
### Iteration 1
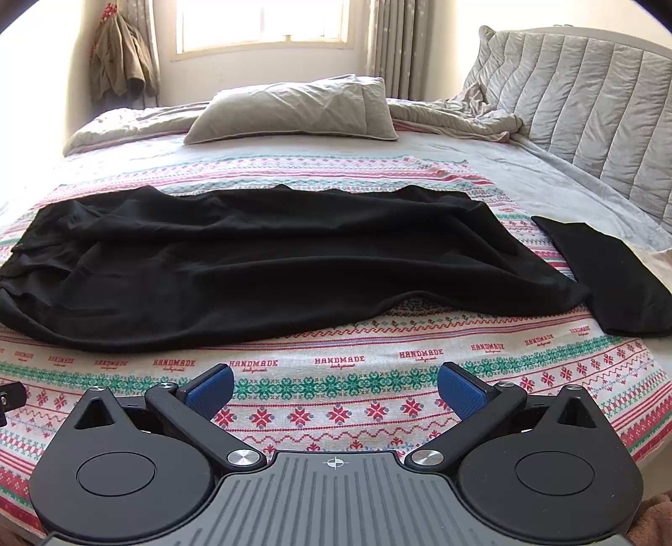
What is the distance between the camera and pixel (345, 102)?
approx. 0.823 metres
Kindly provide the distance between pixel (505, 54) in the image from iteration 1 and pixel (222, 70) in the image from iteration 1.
approx. 1.978 metres

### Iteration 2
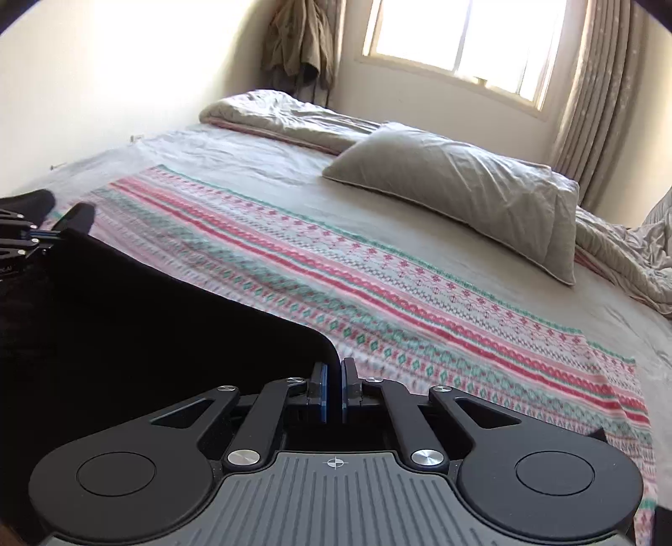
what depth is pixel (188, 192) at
approx. 0.562 metres
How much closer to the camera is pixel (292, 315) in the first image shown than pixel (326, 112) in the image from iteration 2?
0.947 metres
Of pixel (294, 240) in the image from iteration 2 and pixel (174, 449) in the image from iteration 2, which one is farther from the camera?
pixel (294, 240) in the image from iteration 2

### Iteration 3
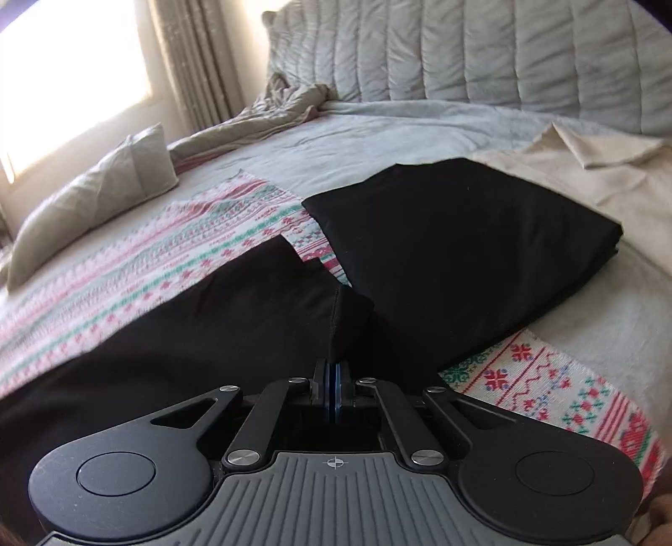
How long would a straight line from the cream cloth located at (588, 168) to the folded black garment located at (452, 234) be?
approx. 0.286 metres
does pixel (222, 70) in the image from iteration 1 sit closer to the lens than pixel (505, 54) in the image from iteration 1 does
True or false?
false

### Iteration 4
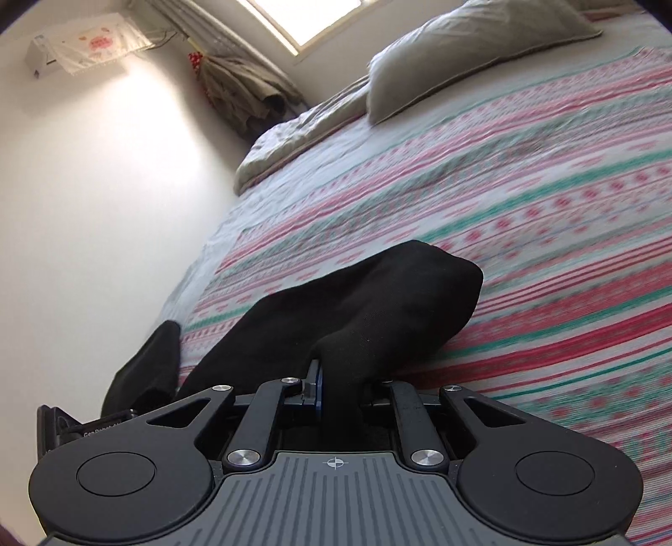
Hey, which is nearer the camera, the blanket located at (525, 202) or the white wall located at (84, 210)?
the blanket
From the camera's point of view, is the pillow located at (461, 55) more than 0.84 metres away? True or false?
false
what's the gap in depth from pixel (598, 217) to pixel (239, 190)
approx. 1.068 metres
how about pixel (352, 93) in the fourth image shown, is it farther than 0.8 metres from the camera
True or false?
true
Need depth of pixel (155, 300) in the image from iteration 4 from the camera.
approx. 1.393 metres
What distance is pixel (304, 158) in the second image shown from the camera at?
approx. 0.847 metres
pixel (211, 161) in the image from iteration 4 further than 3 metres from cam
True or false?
false
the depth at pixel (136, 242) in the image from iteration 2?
approx. 0.418 metres
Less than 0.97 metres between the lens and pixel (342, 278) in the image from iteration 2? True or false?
true
